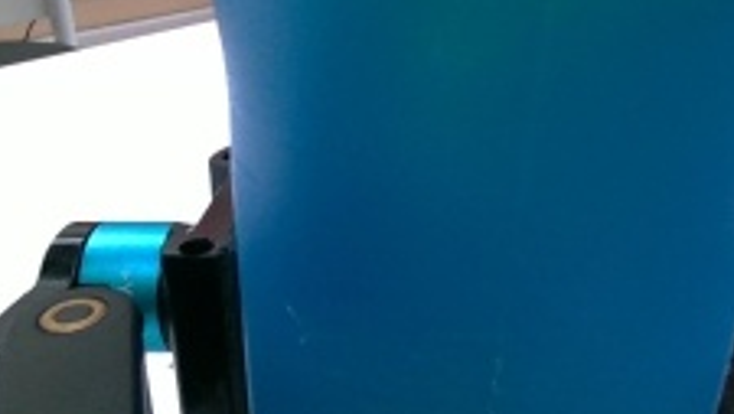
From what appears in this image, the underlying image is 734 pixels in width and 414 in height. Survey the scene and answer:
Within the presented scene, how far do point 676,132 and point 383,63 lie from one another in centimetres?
2.2

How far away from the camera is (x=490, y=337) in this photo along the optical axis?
0.199ft

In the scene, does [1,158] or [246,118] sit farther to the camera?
[1,158]

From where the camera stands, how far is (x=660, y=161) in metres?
0.052

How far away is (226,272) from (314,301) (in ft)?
0.075

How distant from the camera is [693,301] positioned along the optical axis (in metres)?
0.062

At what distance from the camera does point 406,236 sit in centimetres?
5.7

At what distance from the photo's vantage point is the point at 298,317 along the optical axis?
66mm

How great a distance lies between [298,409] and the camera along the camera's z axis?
2.86 inches

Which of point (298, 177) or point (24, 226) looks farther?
point (24, 226)

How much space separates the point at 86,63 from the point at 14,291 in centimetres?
23.0

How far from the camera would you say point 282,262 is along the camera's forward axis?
0.065 m

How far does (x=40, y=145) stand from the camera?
1.130 ft

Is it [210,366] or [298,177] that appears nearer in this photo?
[298,177]

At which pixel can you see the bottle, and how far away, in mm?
(497, 112), 50 mm

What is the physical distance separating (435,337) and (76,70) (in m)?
0.420

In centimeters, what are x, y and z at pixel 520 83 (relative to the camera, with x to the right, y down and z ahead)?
(1.1, -0.9, 4.8)

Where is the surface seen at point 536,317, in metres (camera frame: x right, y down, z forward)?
(0.014, 0.009, 0.059)
